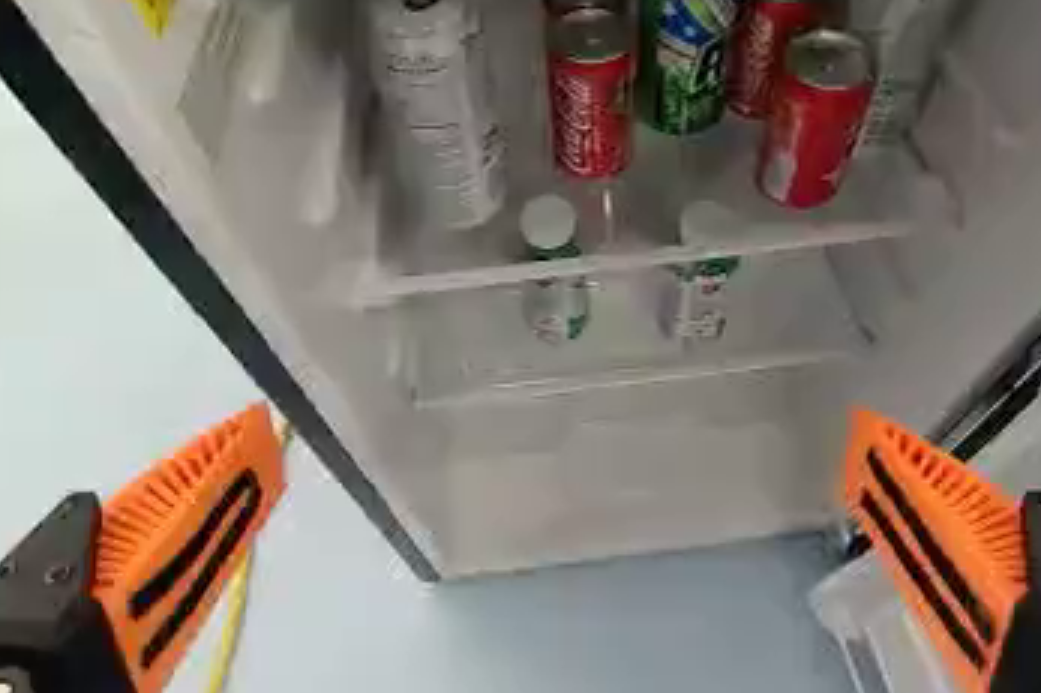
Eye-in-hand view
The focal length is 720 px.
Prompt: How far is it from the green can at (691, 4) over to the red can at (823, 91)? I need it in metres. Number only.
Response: 0.097

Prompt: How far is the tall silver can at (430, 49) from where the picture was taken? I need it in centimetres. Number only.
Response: 36.5

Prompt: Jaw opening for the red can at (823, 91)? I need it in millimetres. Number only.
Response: 52

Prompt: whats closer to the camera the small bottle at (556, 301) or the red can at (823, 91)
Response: red can

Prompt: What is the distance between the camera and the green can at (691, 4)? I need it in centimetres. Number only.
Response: 43.4

